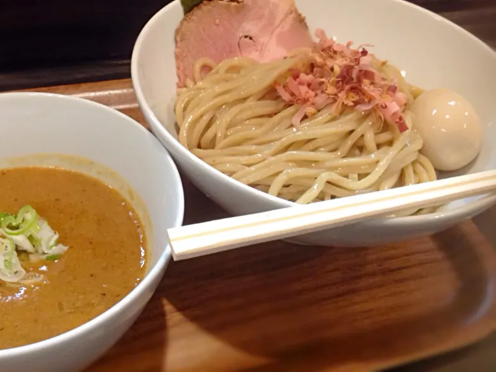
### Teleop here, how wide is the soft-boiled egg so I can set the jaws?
Best guess: 0.049 m.

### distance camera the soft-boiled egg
Approximately 0.445 m.

